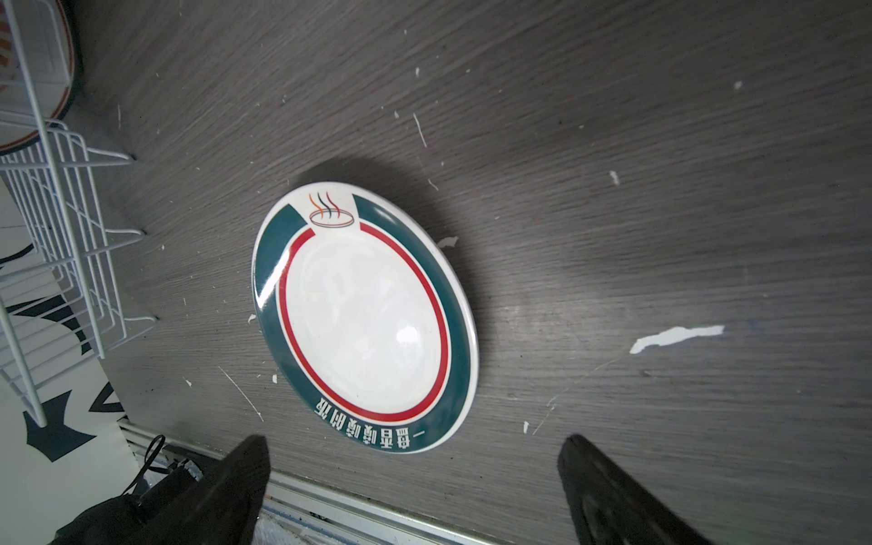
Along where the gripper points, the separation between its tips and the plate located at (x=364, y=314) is eleven centimetres.
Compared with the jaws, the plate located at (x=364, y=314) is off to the left.
